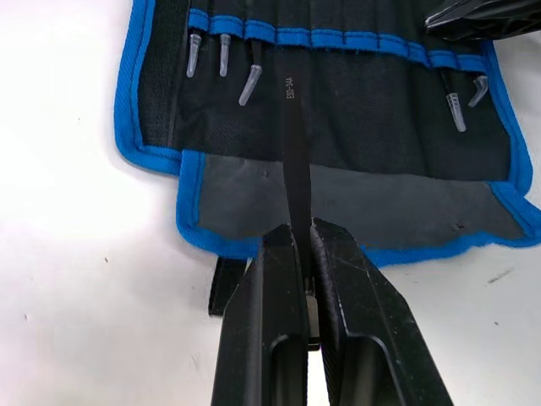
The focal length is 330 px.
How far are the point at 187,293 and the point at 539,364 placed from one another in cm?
15.7

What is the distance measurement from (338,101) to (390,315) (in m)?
0.13

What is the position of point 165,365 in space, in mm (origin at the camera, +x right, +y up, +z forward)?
(-36, -56, 113)

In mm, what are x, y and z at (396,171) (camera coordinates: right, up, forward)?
(61, 15, 161)

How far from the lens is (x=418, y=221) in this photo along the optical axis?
0.500 feet

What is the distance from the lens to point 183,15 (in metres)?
0.17

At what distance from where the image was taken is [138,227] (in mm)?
127

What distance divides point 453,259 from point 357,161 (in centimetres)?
6.2

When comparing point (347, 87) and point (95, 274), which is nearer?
point (95, 274)

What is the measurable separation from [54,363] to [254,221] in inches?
3.27

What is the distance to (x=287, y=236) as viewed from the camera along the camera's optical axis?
84mm

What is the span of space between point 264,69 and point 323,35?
0.04m

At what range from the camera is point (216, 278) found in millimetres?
125

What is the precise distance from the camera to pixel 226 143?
0.488ft

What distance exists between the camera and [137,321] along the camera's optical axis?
0.377 feet

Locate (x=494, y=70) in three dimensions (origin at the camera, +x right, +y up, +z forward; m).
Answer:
(0.135, 0.079, 0.197)

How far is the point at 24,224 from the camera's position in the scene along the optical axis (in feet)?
0.40

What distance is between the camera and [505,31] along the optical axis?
0.18m

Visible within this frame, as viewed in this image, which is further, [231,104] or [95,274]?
[231,104]

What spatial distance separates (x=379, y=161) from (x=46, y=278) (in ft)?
0.48

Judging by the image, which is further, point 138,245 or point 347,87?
point 347,87
